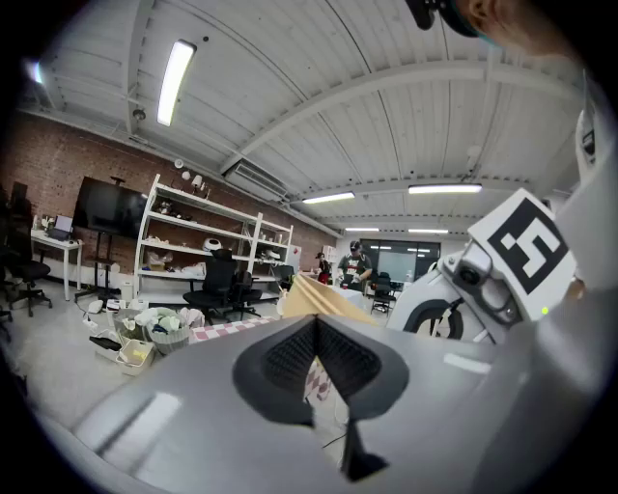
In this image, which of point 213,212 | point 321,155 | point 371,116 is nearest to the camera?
point 371,116

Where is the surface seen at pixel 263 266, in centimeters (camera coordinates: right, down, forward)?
(-117.5, 50.9, 350.1)

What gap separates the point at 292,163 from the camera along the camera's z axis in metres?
2.389

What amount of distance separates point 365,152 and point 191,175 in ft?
10.216

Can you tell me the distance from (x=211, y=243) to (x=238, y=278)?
0.749 m

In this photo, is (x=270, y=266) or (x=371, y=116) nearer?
(x=371, y=116)

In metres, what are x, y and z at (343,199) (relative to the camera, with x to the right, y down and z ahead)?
(0.831, -1.197, 3.532)

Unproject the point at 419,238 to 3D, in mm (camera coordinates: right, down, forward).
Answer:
(3940, -276, 4535)

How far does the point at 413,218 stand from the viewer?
11.699 feet

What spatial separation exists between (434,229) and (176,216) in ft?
19.269

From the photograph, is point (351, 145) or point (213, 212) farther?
point (213, 212)

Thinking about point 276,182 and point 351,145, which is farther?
point 276,182

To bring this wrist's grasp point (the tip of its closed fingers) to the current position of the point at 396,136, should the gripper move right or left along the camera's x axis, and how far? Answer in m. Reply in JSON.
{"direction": "right", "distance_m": 1.079}

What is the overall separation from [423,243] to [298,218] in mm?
4507

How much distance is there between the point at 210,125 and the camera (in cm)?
150.2

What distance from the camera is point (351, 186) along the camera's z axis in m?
2.716

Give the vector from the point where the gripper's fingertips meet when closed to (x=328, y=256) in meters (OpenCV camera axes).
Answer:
(0.675, 0.310, 5.239)

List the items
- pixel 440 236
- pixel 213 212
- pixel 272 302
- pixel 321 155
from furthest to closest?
pixel 440 236, pixel 272 302, pixel 213 212, pixel 321 155

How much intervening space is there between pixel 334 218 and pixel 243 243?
3.166m

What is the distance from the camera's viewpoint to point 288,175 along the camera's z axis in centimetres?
279.0

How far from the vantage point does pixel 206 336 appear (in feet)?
1.875

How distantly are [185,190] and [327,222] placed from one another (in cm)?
420.8

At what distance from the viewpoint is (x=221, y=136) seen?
1.744 m

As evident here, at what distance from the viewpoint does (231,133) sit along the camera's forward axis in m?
1.706

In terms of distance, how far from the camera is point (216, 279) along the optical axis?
6.121 ft

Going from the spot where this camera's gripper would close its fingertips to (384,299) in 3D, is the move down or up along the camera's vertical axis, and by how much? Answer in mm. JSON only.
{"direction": "down", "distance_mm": 1284}

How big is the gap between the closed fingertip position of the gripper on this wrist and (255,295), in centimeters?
230.4
